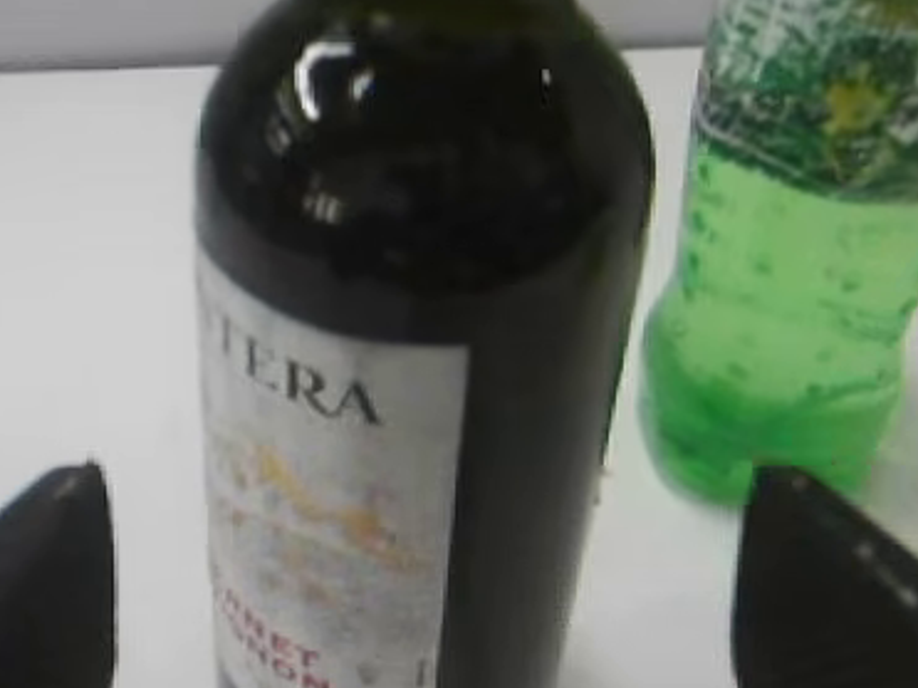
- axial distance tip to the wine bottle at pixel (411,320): 2.6 cm
